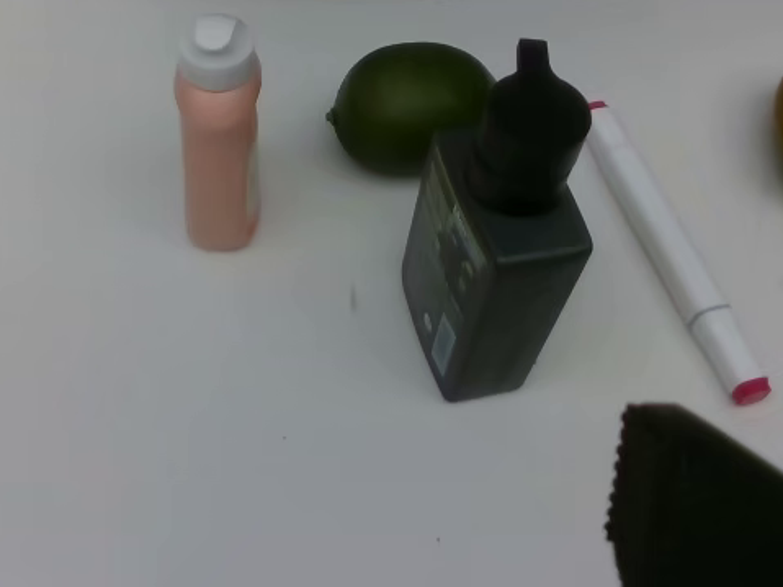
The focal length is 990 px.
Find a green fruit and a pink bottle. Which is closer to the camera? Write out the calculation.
Green fruit: at (409, 92), depth: about 43.2 cm
Pink bottle: at (219, 71), depth: about 35.1 cm
Depths: 35.1 < 43.2
Answer: pink bottle
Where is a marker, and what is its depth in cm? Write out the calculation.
Position in the image: (703, 308)
Edges: (653, 264), (690, 243)
Size in the image = sqrt((690 - 653)^2 + (264 - 243)^2) = 43 px
Real size: about 1.8 cm
Distance = focal length * real size / size in the image = 990 * 1.8 / 43 = 41.4 cm
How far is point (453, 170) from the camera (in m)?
0.34
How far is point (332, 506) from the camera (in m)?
0.37
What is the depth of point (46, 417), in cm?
38.9
